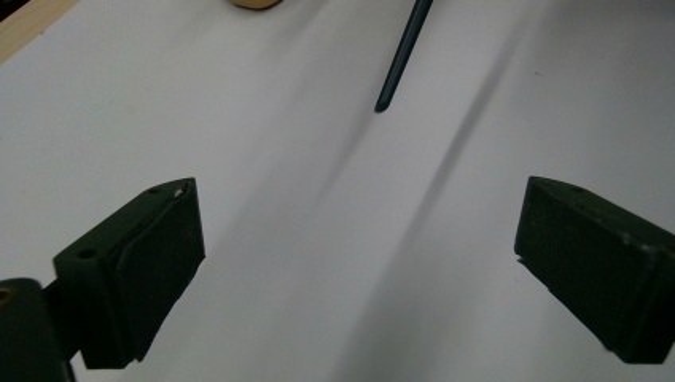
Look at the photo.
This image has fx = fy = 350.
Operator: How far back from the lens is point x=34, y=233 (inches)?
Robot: It's 8.1 inches away.
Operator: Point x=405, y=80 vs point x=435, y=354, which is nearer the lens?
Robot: Point x=435, y=354 is in front.
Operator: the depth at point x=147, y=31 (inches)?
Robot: Approximately 11.1 inches.
